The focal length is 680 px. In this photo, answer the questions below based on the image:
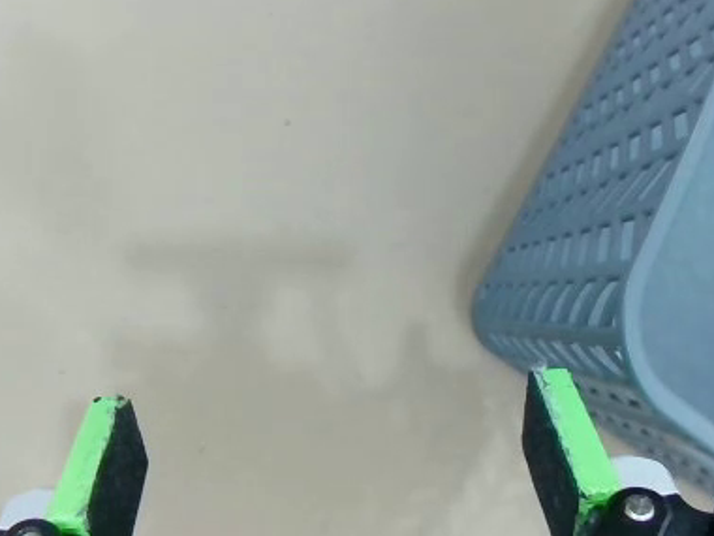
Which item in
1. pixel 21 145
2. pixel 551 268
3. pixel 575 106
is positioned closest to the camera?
pixel 551 268

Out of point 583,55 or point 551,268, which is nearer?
point 551,268

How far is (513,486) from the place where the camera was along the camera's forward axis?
0.862 feet

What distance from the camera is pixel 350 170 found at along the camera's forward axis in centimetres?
25.6

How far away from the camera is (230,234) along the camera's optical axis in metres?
0.247

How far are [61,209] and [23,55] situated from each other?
0.064 metres

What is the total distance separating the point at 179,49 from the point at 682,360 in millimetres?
246

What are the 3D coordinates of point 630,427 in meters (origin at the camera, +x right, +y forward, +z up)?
(0.094, 0.219, -0.056)

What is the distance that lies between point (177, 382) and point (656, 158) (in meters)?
0.176

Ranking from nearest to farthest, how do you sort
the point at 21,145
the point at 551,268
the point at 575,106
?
the point at 551,268, the point at 21,145, the point at 575,106

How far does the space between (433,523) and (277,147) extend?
0.516 ft

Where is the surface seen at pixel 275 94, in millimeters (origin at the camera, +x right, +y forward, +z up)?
(-31, 252, 65)

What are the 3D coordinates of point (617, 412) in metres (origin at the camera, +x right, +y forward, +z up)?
(0.085, 0.211, -0.048)

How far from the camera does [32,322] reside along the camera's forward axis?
0.232 meters

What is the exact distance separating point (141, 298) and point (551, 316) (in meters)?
0.142

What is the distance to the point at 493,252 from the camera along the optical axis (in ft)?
0.874

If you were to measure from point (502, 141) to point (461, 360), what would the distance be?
0.089 meters

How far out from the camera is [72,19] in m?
0.239

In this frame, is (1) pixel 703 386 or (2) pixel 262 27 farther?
(1) pixel 703 386

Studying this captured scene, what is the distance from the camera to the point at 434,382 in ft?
0.849

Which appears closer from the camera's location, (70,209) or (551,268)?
(551,268)

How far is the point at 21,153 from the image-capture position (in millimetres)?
233

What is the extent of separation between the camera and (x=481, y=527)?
0.852 feet
